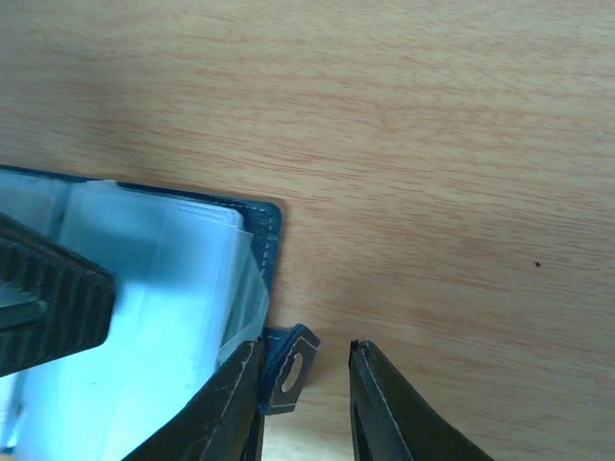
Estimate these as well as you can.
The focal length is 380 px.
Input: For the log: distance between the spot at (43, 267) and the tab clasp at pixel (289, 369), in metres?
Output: 0.066 m.
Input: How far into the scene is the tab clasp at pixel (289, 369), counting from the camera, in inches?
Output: 4.2 in.
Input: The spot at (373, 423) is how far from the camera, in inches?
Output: 2.9 in.
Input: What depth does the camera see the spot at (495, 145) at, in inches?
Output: 4.7 in.
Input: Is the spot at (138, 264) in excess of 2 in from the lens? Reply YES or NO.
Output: YES.
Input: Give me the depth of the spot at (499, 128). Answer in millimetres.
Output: 120 mm.
